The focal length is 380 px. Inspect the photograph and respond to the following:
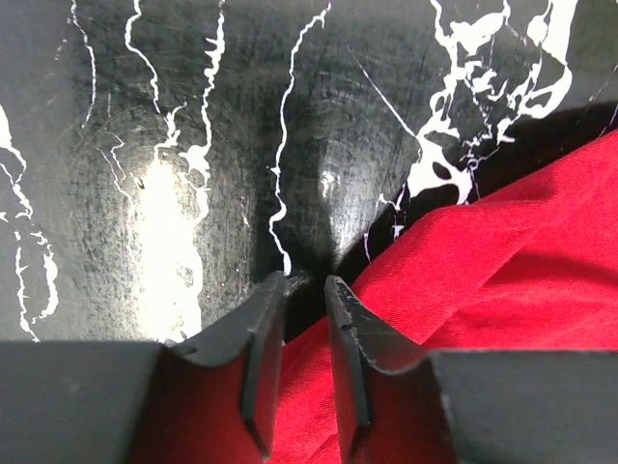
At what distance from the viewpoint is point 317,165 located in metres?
0.141

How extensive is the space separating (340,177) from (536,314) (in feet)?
0.332

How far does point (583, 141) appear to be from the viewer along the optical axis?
151 mm

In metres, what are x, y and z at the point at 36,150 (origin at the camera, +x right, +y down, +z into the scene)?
(-0.095, -0.029, 0.129)

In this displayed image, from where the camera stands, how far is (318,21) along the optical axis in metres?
0.126

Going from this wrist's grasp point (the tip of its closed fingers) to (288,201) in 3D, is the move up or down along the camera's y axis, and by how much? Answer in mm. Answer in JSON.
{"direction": "up", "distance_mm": 32}

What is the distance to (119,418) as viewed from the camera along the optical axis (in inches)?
1.18

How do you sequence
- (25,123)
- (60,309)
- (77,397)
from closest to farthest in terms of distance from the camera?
1. (77,397)
2. (25,123)
3. (60,309)

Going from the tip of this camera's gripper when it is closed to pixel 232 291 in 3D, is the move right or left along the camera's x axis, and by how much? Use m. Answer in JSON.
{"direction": "left", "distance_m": 0.030}

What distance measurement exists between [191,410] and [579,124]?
0.173m

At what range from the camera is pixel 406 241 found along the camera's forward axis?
0.440ft

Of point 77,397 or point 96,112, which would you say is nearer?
point 77,397

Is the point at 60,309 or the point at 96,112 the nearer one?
the point at 96,112

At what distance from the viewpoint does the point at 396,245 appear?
0.450 ft

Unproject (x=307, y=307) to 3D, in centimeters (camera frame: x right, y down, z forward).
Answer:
(-0.1, 3.1, 16.0)

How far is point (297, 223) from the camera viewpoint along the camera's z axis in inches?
5.82

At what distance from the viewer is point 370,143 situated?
141mm

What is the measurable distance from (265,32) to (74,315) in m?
0.130

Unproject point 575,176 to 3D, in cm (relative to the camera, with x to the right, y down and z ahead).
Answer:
(9.1, -2.0, 12.8)

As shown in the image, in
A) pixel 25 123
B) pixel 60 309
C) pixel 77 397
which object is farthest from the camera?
pixel 60 309

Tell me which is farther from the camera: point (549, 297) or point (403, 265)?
point (549, 297)

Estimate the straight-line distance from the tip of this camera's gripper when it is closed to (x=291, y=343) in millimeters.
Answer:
24

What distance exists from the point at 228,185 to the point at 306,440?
0.106 metres

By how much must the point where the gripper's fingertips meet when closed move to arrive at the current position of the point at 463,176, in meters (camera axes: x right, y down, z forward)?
(0.063, -0.043, 0.000)

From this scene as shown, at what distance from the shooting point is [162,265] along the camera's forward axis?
0.147 metres

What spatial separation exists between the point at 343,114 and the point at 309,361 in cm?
9.1

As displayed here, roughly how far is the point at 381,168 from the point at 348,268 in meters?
0.043
